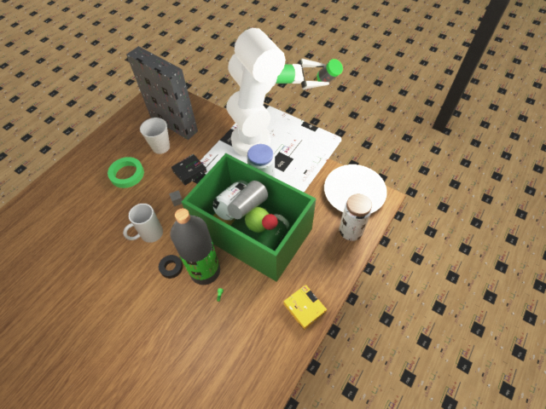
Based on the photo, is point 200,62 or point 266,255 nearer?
point 266,255

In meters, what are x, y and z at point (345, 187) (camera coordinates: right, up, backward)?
(0.233, 0.057, -1.266)

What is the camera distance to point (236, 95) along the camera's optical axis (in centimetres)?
123.5

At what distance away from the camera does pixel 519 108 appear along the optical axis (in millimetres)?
2360

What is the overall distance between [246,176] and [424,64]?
199.4 cm

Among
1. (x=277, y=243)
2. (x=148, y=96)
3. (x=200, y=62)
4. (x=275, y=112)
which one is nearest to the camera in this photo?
(x=277, y=243)

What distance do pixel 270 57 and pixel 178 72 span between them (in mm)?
303

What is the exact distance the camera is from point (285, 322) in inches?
40.87

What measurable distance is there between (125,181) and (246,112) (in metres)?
0.45

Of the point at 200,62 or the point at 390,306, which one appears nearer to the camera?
the point at 390,306

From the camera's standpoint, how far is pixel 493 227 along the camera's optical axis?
192.3cm

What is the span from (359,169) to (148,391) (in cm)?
88.4

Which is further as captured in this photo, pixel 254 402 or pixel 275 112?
pixel 275 112

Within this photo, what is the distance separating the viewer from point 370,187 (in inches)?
49.67

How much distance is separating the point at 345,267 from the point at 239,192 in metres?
0.37

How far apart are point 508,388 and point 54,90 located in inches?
114.95

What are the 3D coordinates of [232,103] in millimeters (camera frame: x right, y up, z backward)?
(-128, 319, -1237)

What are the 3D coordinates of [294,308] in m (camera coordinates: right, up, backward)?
(0.057, -0.273, -1.032)

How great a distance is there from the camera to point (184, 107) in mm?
1287

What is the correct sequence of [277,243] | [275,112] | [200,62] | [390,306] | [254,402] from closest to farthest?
1. [254,402]
2. [277,243]
3. [275,112]
4. [390,306]
5. [200,62]

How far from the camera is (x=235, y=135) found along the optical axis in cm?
135.2

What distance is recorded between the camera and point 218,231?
1.05 metres

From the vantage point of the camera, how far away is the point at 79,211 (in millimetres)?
1238
